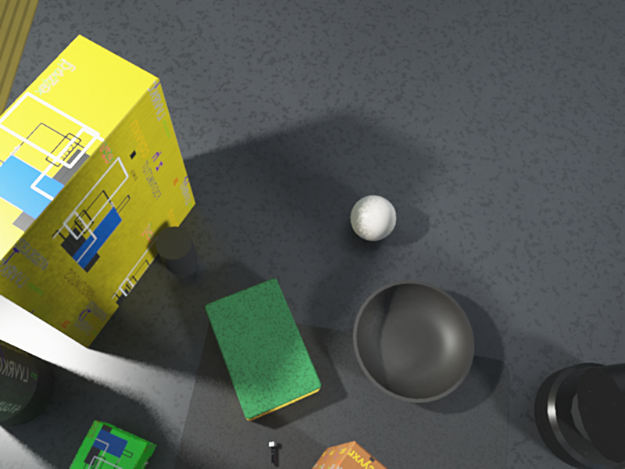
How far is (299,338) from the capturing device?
1.620ft

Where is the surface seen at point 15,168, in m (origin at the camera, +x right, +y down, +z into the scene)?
(-0.179, -0.040, 0.346)

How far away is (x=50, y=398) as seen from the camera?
0.483 m

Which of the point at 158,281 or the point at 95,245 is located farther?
the point at 158,281

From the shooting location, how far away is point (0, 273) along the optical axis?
0.331m

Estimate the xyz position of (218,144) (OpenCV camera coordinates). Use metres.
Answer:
(-0.096, -0.092, 0.587)

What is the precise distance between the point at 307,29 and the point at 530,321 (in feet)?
1.287

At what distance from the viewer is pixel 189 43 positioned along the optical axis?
0.631 meters

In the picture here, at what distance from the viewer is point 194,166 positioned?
0.576 metres

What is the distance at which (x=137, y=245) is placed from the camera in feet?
1.594

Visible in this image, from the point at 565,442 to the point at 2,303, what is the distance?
496 mm

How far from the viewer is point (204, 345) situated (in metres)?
0.511

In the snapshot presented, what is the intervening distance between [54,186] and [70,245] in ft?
0.183

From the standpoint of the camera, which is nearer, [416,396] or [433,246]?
[416,396]

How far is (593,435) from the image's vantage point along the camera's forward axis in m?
0.429

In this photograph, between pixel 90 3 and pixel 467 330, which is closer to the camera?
pixel 467 330

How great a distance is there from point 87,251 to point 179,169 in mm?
109
